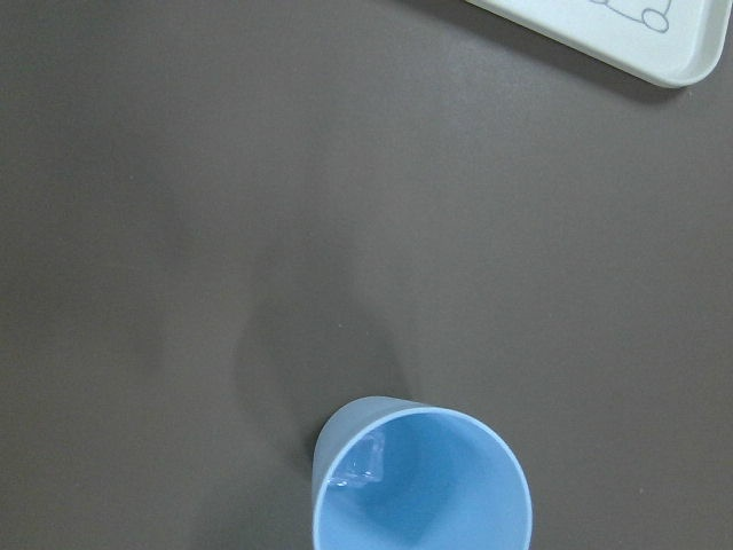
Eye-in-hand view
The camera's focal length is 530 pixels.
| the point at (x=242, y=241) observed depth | 24.8cm. |
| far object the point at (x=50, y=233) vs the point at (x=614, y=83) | The point at (x=614, y=83). |
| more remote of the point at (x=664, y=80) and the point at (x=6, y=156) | The point at (x=664, y=80). |
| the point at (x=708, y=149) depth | 30.8cm. |
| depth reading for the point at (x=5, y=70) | 22.9cm. |
